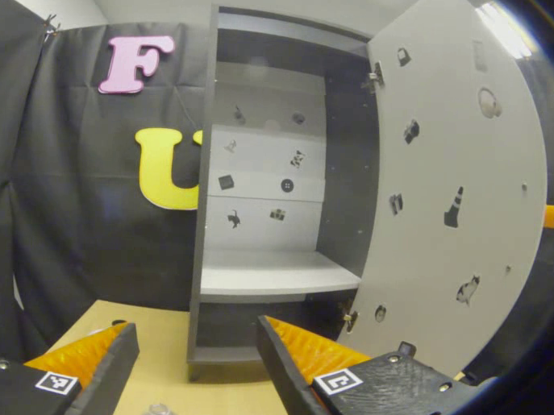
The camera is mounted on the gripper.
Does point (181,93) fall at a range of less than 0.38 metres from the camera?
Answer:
no
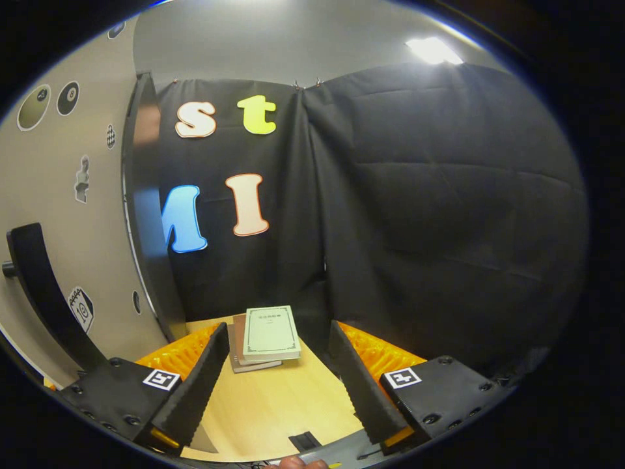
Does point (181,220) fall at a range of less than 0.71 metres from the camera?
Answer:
yes
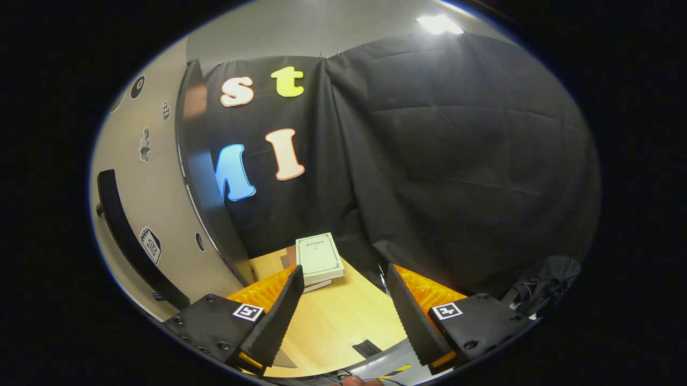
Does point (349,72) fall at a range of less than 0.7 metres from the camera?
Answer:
yes
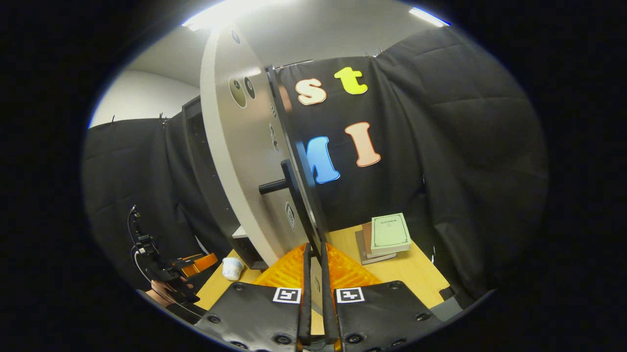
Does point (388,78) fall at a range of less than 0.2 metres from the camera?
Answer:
no
